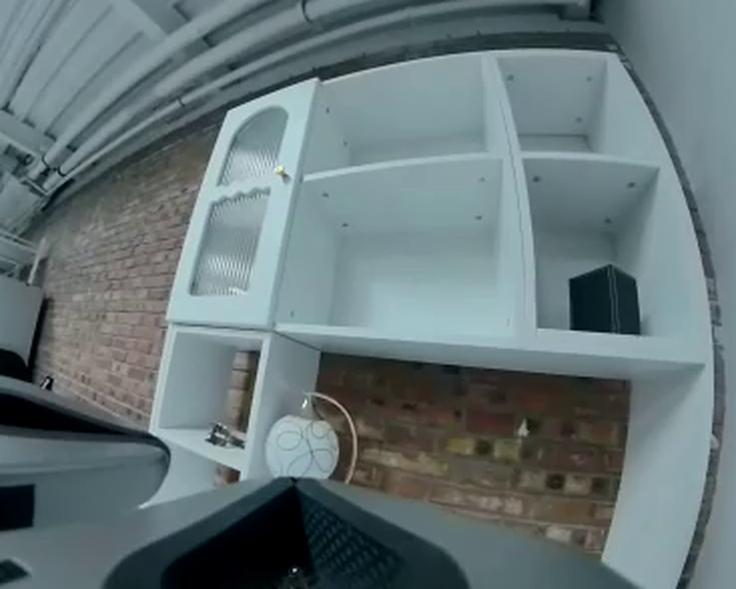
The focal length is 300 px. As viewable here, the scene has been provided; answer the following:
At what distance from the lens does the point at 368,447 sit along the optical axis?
67.4 centimetres

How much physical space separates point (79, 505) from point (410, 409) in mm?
684

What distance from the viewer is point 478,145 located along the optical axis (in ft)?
2.583

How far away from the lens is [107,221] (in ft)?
4.938

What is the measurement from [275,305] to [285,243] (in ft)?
0.397

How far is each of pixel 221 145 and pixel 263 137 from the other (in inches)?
5.61

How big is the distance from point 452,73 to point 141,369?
4.690 feet

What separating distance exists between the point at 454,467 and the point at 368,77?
920 millimetres

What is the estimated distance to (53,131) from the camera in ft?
5.518

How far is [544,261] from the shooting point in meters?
0.653

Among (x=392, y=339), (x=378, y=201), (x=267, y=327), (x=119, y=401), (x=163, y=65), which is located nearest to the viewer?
(x=392, y=339)

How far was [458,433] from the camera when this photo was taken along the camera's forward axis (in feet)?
2.088

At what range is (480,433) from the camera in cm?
62.5

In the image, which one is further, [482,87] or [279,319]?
[482,87]

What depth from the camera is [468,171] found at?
53.9 cm

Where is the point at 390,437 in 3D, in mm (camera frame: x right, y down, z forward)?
(61, 332, 670)

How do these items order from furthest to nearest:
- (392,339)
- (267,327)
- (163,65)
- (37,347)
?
1. (37,347)
2. (163,65)
3. (267,327)
4. (392,339)

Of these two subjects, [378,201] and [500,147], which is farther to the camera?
[378,201]

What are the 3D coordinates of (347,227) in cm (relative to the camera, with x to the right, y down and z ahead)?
(-4.8, -17.0, 76.8)

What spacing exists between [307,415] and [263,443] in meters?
0.100

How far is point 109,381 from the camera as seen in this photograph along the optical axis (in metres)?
1.036

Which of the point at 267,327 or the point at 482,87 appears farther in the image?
the point at 482,87

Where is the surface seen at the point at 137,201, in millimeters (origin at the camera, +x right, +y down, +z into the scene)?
(-1300, -587, 1425)
